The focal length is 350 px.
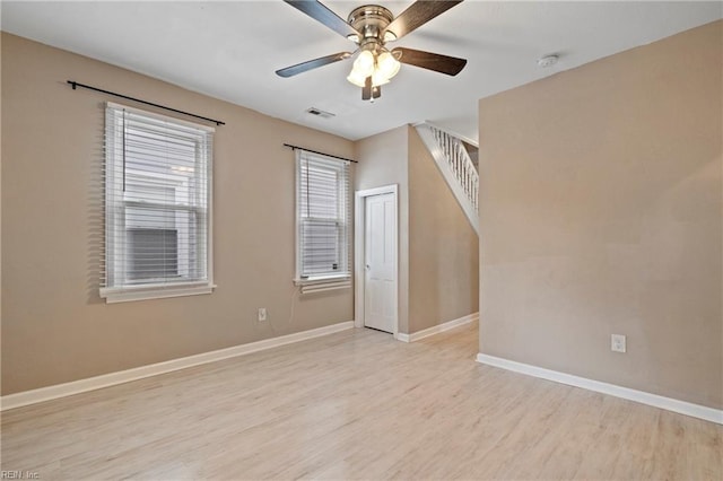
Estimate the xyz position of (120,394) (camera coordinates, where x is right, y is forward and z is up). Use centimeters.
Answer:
(-190, 273, -122)

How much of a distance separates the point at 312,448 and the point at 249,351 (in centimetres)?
199

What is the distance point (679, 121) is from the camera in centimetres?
248

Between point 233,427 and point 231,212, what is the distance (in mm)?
2149

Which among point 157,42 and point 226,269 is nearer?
point 157,42

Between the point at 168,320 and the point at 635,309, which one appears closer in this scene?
the point at 635,309

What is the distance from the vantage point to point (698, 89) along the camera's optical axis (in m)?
2.40

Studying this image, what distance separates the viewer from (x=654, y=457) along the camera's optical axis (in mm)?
1940

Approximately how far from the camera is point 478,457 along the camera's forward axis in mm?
1938

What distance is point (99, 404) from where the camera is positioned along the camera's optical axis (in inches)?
101

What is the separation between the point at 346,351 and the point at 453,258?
6.95ft

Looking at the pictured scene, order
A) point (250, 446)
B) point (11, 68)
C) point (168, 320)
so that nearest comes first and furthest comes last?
point (250, 446) < point (11, 68) < point (168, 320)

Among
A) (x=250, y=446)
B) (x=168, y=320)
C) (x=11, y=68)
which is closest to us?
(x=250, y=446)

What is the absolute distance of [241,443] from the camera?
208 cm

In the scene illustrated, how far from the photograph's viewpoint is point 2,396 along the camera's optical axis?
2.46 m

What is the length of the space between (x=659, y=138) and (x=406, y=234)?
2.50 m

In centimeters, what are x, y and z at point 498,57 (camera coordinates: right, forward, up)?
(110, 277, 147)

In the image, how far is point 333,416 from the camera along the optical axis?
2.40m

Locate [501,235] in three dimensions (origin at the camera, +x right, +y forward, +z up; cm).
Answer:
(137, 340, 5)

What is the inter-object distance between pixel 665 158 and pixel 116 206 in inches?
170

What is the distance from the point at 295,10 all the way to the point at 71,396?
327 cm

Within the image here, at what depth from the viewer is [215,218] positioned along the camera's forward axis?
3.55 m

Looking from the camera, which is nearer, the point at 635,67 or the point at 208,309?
the point at 635,67
